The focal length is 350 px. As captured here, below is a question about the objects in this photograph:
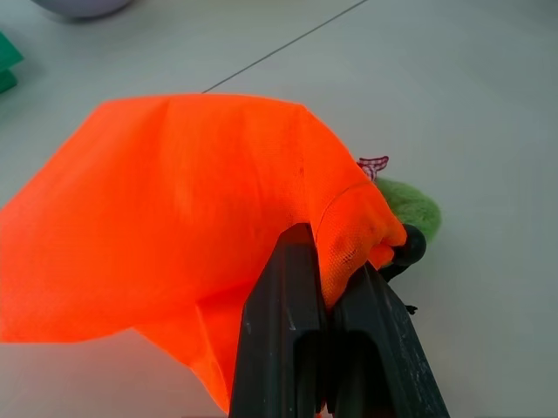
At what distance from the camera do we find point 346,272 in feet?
0.219

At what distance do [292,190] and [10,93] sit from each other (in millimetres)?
307

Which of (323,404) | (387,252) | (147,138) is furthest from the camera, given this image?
(147,138)

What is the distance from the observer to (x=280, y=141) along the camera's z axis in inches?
4.02

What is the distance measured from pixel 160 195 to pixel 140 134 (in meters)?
0.031

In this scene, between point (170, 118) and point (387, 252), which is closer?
point (387, 252)

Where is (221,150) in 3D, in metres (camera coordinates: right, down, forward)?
(-0.019, -0.020, 0.113)

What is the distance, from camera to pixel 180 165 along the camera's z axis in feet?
0.383

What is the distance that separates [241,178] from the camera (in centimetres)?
10.7

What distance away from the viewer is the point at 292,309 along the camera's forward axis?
62mm

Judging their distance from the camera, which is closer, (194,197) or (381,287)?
(381,287)

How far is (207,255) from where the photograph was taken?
4.06 inches

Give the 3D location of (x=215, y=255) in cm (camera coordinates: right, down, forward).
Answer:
(-1.9, 1.4, 10.3)

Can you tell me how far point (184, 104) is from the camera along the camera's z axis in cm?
13.3

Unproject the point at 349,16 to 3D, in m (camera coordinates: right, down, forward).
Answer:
(0.060, -0.165, 0.292)

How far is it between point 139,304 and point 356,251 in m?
0.080

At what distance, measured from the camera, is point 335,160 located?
84mm

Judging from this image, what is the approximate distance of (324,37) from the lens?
0.277 meters

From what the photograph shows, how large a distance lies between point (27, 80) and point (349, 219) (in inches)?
13.29

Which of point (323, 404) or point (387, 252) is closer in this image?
point (323, 404)

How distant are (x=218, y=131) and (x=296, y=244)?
58 millimetres

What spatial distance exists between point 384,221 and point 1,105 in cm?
32.8

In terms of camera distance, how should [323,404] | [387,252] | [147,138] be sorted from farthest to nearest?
1. [147,138]
2. [387,252]
3. [323,404]
